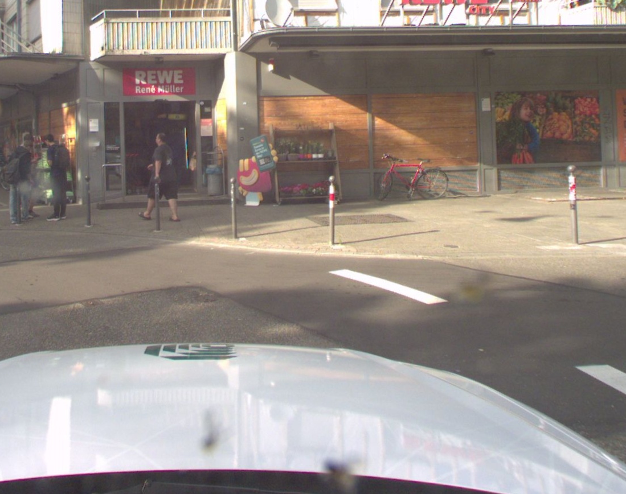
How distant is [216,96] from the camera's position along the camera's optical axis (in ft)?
43.0

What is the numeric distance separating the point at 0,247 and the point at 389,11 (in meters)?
10.1

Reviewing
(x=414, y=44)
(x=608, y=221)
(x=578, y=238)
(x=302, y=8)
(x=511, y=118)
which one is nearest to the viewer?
(x=578, y=238)

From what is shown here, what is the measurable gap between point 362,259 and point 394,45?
6096 millimetres

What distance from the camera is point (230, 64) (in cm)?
1231

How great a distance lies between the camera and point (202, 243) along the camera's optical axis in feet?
27.4

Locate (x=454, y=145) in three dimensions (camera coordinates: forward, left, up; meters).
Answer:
(14.16, -3.24, 2.46)

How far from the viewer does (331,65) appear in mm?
12910

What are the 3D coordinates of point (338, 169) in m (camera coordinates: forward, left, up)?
(13.16, -0.51, 1.78)

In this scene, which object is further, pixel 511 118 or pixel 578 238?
pixel 511 118

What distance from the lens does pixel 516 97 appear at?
47.2 feet

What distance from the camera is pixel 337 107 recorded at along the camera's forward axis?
516 inches

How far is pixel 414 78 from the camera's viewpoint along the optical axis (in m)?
13.6

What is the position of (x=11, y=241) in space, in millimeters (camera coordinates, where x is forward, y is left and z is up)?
(8273, 4849, -2)

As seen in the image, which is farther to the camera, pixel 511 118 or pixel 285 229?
pixel 511 118

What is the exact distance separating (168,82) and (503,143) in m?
8.23

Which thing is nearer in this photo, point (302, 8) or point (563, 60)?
point (302, 8)

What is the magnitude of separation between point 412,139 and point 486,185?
2118 mm

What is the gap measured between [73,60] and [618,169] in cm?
1359

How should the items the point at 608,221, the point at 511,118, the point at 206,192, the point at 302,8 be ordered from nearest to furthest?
the point at 608,221 → the point at 302,8 → the point at 206,192 → the point at 511,118

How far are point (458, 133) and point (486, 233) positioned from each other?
5.60 metres

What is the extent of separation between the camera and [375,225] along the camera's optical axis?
382 inches

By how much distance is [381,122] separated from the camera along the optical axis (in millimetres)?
13532
